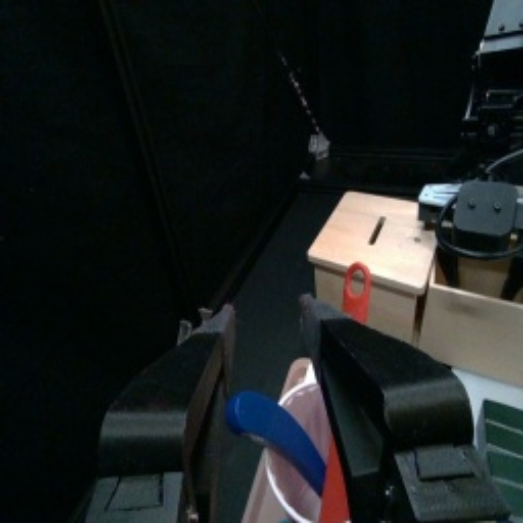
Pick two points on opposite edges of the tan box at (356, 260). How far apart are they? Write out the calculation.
Real span ≈ 13.7 cm
Edges: (309, 251), (427, 275)
Span in pixels = √((427 - 309)² + (275 - 251)²) = 120 px
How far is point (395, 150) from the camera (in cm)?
78.1
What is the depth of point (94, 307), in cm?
34.4
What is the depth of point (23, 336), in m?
0.286
